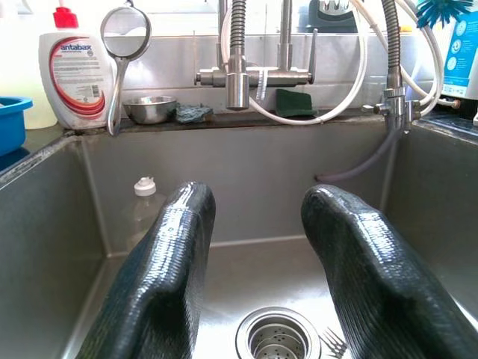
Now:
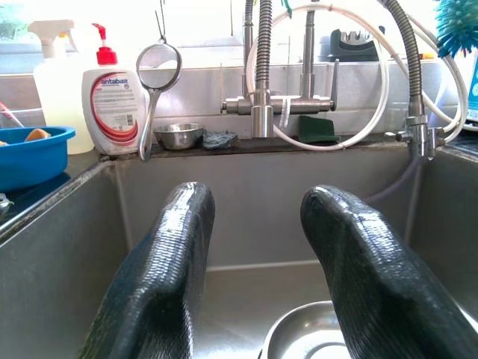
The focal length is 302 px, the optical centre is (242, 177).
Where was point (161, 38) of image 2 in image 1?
[128, 1]
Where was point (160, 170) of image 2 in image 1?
[130, 145]
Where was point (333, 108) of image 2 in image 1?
[311, 81]
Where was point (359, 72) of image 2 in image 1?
[338, 44]
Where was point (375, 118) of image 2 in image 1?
[352, 92]
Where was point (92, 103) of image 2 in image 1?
[52, 71]
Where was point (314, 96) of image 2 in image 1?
[292, 68]
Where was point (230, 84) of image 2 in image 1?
[204, 54]
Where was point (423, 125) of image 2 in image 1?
[400, 97]
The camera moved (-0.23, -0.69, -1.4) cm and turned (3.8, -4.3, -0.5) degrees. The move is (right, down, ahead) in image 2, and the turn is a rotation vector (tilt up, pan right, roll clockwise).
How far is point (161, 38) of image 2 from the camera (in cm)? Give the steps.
Match in image 1: (128, 1)
Lens distortion: small
Corrected for the turn = (128, 1) rotated by (-3.8, 4.3, 0.5) degrees = (158, 30)
Disparity in y = 30 − 38 = -8 px, too small to triangulate
Estimated depth ≈ 48.2 cm
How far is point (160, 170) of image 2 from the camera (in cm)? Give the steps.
Match in image 1: (130, 145)
Lens distortion: small
Corrected for the turn = (130, 145) rotated by (-3.8, 4.3, 0.5) degrees = (156, 165)
Disparity in y = 165 − 170 = -5 px, too small to triangulate
Estimated depth ≈ 48.4 cm
